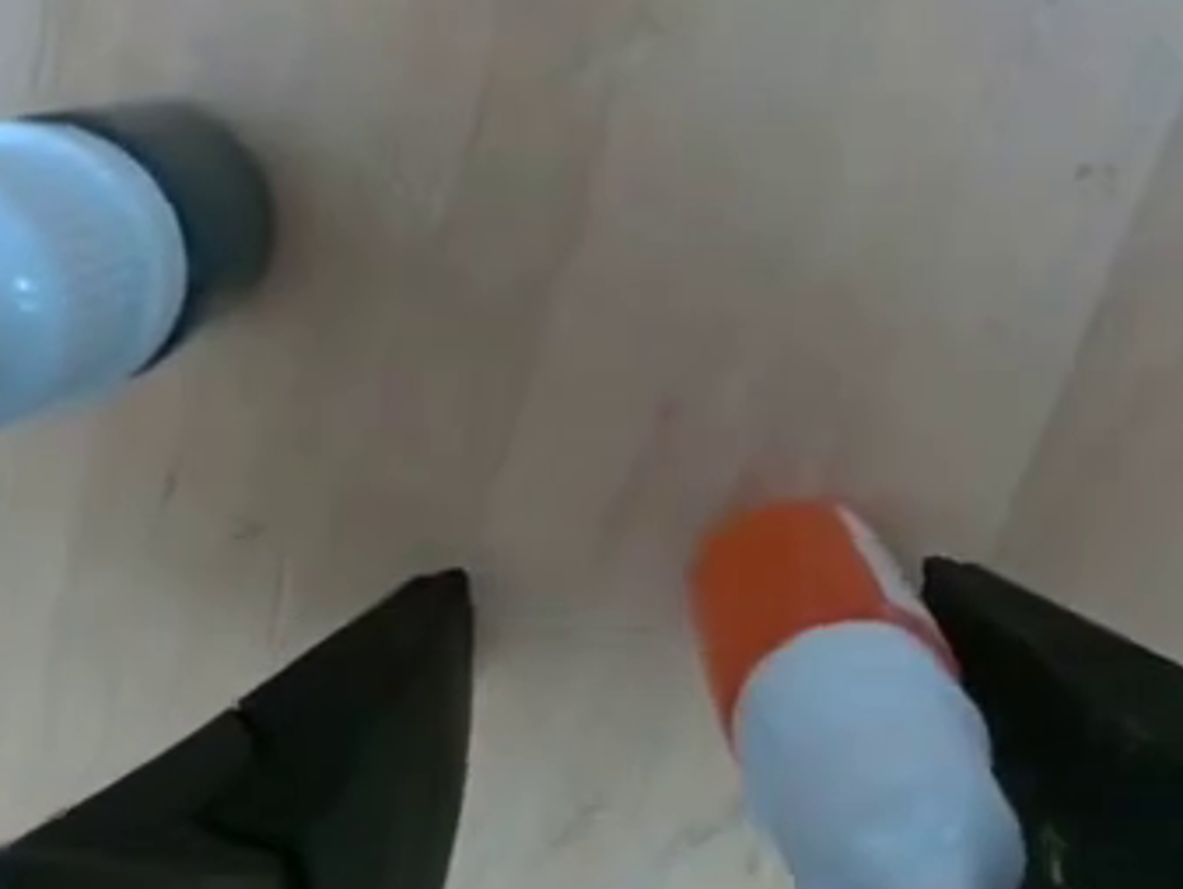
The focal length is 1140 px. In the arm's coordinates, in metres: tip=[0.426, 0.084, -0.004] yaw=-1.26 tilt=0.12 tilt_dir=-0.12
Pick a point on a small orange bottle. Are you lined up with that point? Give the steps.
Small orange bottle: at (799, 628)
Going straight down, the gripper lands at: (684, 594)
Offset right in the image ~ 0.004 m
Offset up in the image ~ 0.009 m, ignoring height (the point only appears below the landing spot because of the viewpoint)
Image right, in the arm's axes = (cos(yaw), sin(yaw)) = (cos(-1.26), sin(-1.26)) = (0.306, -0.952)
Image up, in the arm's axes = (-sin(yaw), cos(yaw)) = (0.952, 0.306)
Move = offset right * image right + offset up * image up = 0.004 * (0.306, -0.952) + 0.009 * (0.952, 0.306) = (0.010, -0.001) m
New position = tip + move = (0.426, 0.084) + (0.010, -0.001) = (0.436, 0.083) m
Length of the move = sqrt(0.010**2 + (-0.001)**2) = 0.010 m
Lined up (within 0.02 m)? 0.010 < 0.02, so yes
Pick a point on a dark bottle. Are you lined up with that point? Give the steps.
Dark bottle: at (26, 281)
Going straight down, the gripper lands at: (684, 594)
Offset right in the image ~ -0.042 m
Offset up in the image ~ 0.037 m
Image right, in the arm's axes = (cos(yaw), sin(yaw)) = (cos(-1.26), sin(-1.26)) = (0.306, -0.952)
Image up, in the arm's axes = (-sin(yaw), cos(yaw)) = (0.952, 0.306)
Move = offset right * image right + offset up * image up = -0.042 * (0.306, -0.952) + 0.037 * (0.952, 0.306) = (0.022, 0.051) m
New position = tip + move = (0.426, 0.084) + (0.022, 0.051) = (0.448, 0.135) m
Length of the move = sqrt(0.022**2 + 0.051**2) = 0.056 m
Lined up (within 0.02 m)? 0.056 >= 0.02, so no
